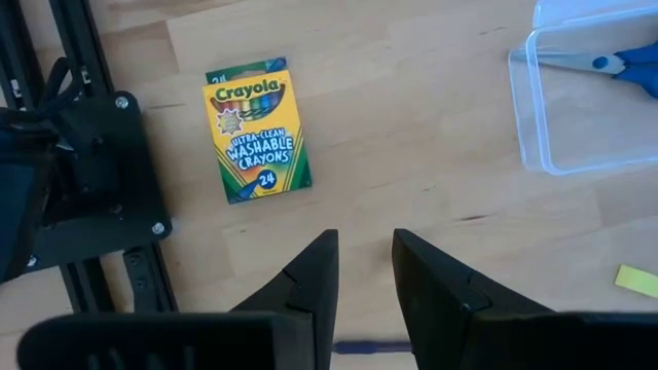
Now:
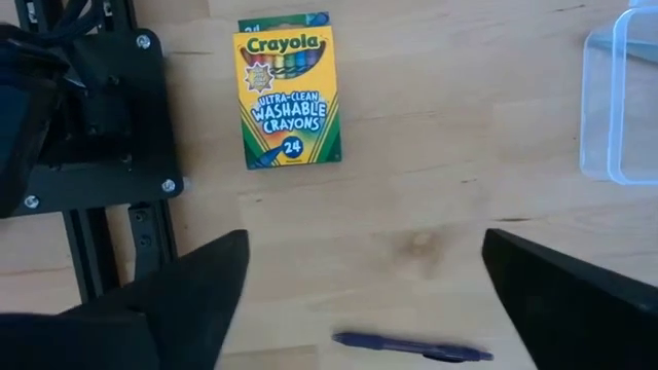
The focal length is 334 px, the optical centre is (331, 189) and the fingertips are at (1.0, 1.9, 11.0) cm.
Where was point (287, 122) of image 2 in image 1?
[259, 158]
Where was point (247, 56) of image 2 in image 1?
[216, 104]
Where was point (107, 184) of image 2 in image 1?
[101, 235]
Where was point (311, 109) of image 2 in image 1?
[279, 144]
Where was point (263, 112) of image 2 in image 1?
[237, 152]
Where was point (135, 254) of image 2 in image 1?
[132, 296]
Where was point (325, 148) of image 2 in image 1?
[296, 176]
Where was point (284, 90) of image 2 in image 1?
[253, 130]
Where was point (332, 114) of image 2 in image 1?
[299, 146]
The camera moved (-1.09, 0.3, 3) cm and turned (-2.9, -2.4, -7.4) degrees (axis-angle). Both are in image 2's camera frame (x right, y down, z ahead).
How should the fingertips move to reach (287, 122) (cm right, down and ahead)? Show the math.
Same point in image 1: (259, 158)
Lens distortion: small
Without the rotation = (259, 158) rotated by (2.9, 2.4, 7.4) degrees = (279, 133)
Shift in y = 133 − 122 = 11 px
Pixels from centre = 133 − 189 = -56 px
Depth = (focal length × move down − pixels from centre × move ahead) / shift = (334 × 0.3 − (-56) × 3) / 11 = (100.2 − (-168)) / 11 = 268.2 / 11 = 24.4 cm
Right of the camera = (x − centre x) × depth / focal length = (287 − 331) × 24.4 / 334 = -3.2 cm
Down from the camera = (y − centre y) × depth / focal length = (122 − 189) × 24.4 / 334 = -4.9 cm
Offset = (right, down, depth) − fingertips = (-3.2, -4.9, 24.4) − (1.0, 1.9, 11.0) = (-4.2, -6.8, 13.4) cm
Is that point where the fingertips would close? no
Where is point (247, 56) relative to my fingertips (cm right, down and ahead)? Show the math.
Same point in image 1: (216, 104)
Lens distortion: small
Without the rotation = (216, 104) rotated by (2.9, 2.4, 7.4) degrees = (243, 74)
Shift in y = 74 − 56 = 18 px
Pixels from centre = 74 − 189 = -115 px
Depth = (focal length × move down − pixels from centre × move ahead) / shift = (334 × 0.3 − (-115) × 3) / 18 = (100.2 − (-345)) / 18 = 445.2 / 18 = 24.7 cm
Right of the camera = (x − centre x) × depth / focal length = (247 − 331) × 24.7 / 334 = -6.2 cm
Down from the camera = (y − centre y) × depth / focal length = (56 − 189) × 24.7 / 334 = -9.8 cm
Offset = (right, down, depth) − fingertips = (-6.2, -9.8, 24.7) − (1.0, 1.9, 11.0) = (-7.2, -11.7, 13.7) cm
Is that point where the fingertips would close? no
